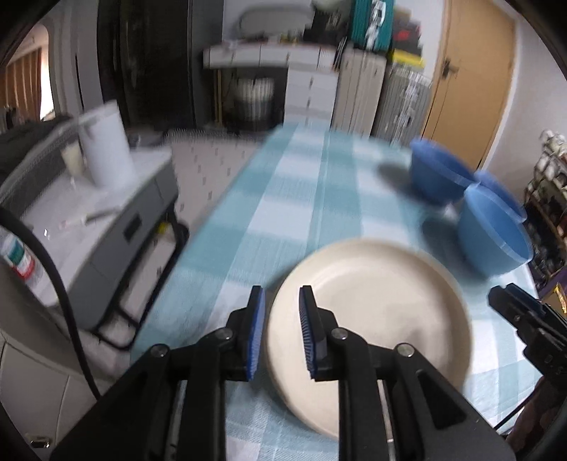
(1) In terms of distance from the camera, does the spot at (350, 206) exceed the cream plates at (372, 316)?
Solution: yes
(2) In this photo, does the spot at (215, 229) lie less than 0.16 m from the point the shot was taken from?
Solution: no
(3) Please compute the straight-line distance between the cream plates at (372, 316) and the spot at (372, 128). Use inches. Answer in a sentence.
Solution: The distance of the cream plates at (372, 316) from the spot at (372, 128) is about 60 in.
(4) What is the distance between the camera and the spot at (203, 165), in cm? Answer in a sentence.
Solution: The camera is separated from the spot at (203, 165) by 119 cm.
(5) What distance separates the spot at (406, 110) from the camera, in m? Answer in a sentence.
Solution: Relative to the camera, the spot at (406, 110) sits at a depth of 1.11 m.
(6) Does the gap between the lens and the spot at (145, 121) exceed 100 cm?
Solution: yes
